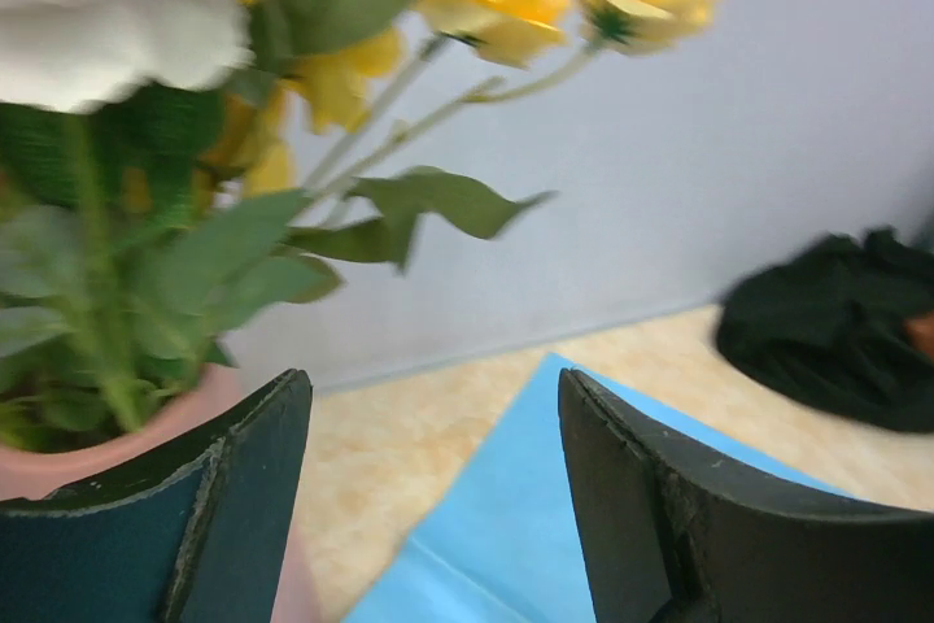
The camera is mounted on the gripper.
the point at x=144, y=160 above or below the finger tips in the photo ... Above.
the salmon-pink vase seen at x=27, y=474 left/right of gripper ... Left.
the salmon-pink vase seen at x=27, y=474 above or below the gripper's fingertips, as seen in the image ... Below.
